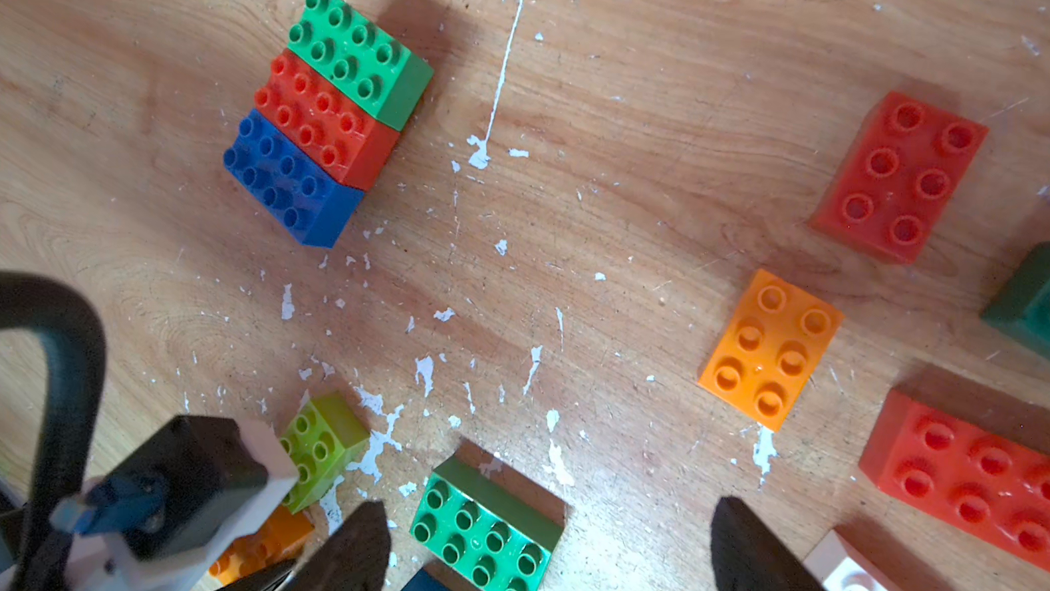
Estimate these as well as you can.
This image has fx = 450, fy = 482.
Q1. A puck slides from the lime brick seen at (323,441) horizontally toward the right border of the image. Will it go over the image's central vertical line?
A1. yes

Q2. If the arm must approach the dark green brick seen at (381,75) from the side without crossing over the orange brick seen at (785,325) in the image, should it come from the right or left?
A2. left

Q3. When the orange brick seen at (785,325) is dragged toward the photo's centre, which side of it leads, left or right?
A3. left

